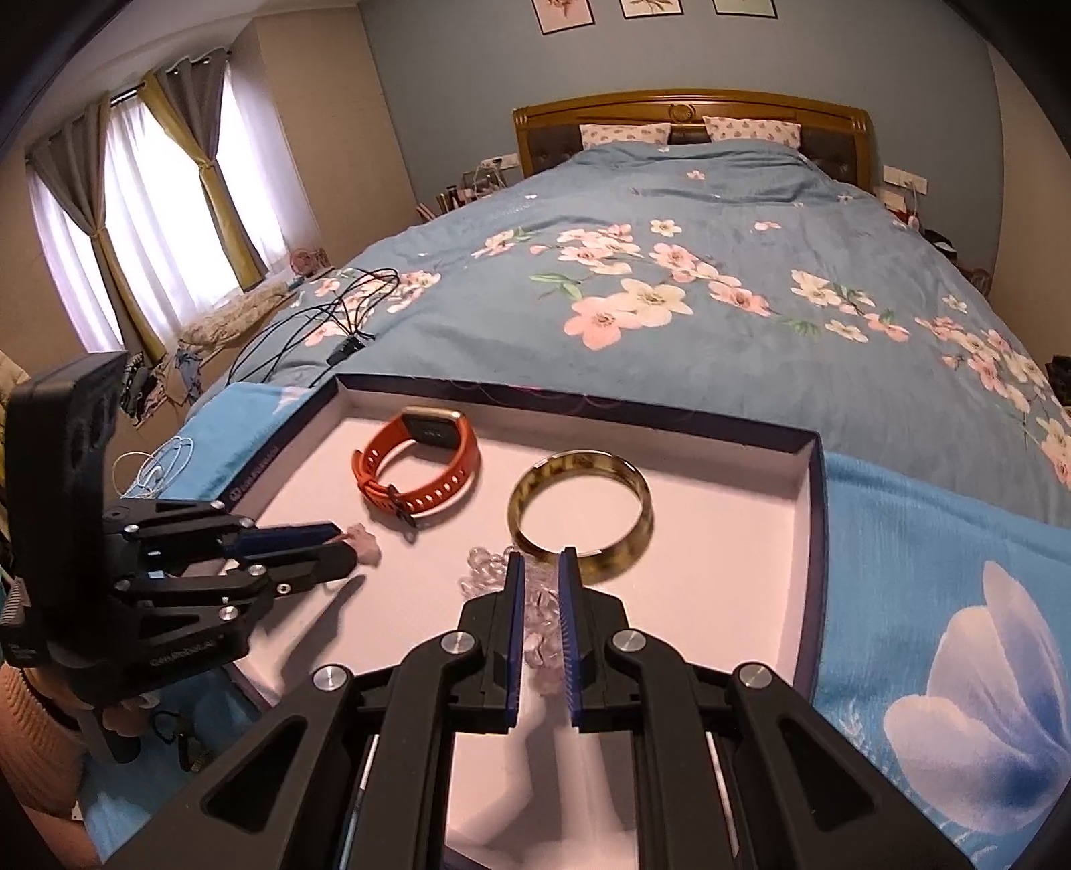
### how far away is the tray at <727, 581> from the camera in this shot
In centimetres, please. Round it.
Maybe 14cm.

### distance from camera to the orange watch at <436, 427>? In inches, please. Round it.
I'd say 8in.

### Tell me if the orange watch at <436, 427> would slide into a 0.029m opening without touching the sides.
no

